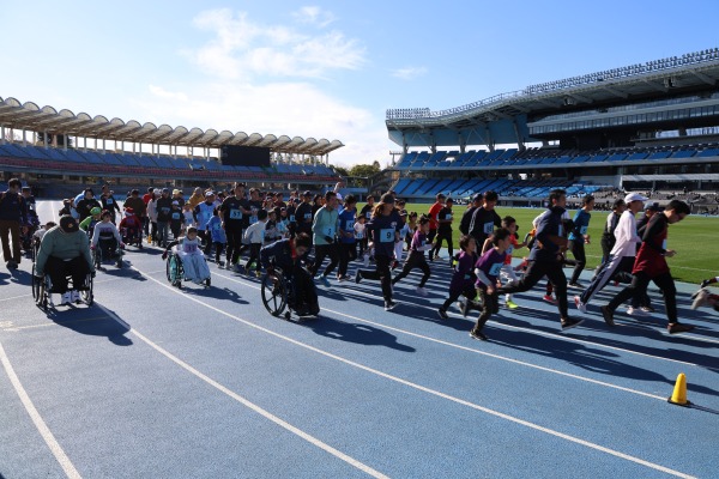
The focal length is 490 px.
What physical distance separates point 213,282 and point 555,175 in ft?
205

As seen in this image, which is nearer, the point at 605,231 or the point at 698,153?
the point at 605,231

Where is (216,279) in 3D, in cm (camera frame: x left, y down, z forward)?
(327, 92, 1120)

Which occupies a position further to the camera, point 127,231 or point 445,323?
point 127,231

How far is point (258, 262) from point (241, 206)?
1.46 metres

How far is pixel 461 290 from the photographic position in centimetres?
769

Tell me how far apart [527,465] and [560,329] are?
4.09 meters

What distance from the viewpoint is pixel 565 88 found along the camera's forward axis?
197ft

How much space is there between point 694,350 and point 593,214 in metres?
35.4

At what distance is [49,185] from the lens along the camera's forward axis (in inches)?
2237

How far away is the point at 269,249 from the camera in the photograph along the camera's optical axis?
308 inches

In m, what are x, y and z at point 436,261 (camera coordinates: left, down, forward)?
(-2.27, 0.65, 14.38)

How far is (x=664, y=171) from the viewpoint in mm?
53750

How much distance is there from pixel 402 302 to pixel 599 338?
11.3 feet

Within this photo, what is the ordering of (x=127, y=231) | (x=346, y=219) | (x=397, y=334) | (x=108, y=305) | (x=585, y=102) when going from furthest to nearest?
(x=585, y=102)
(x=127, y=231)
(x=346, y=219)
(x=108, y=305)
(x=397, y=334)

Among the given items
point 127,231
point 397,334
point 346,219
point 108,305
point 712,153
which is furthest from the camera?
point 712,153

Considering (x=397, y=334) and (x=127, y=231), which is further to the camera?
(x=127, y=231)

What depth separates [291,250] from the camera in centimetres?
771

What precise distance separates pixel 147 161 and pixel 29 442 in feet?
250

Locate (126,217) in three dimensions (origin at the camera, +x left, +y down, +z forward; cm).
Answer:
(768, -73, 1614)

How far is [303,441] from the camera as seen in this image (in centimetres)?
405

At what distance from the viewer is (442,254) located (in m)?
16.1

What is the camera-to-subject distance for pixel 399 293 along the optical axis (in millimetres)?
9914
